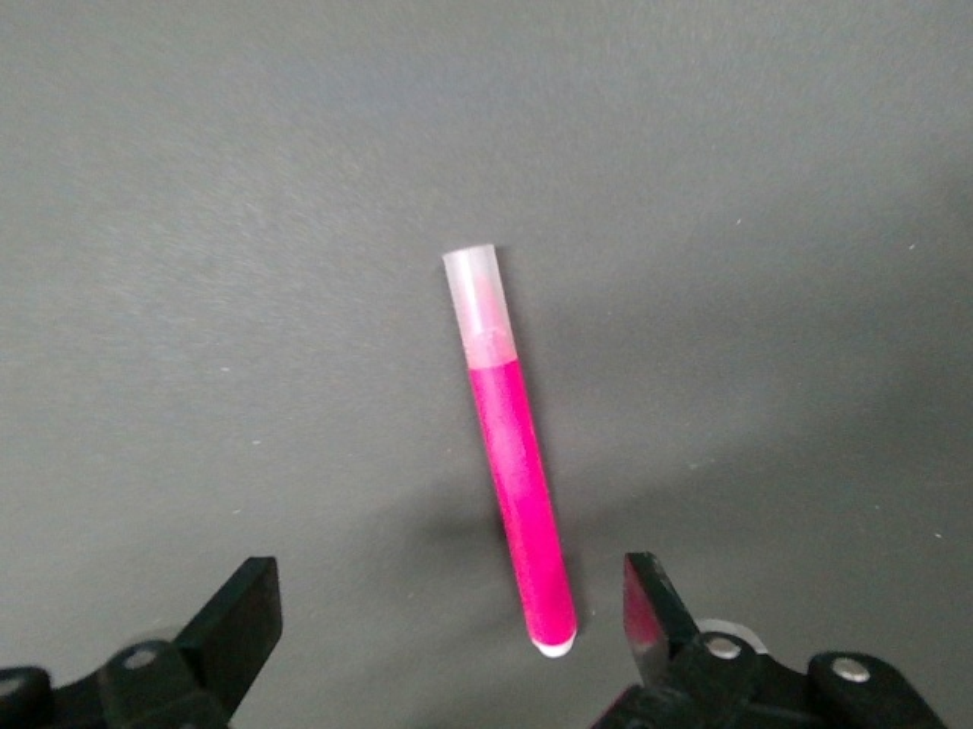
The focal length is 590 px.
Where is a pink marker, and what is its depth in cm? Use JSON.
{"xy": [491, 360], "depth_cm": 18.2}
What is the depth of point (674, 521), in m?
0.195
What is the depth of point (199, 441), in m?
0.199
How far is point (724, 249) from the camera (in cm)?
18.1
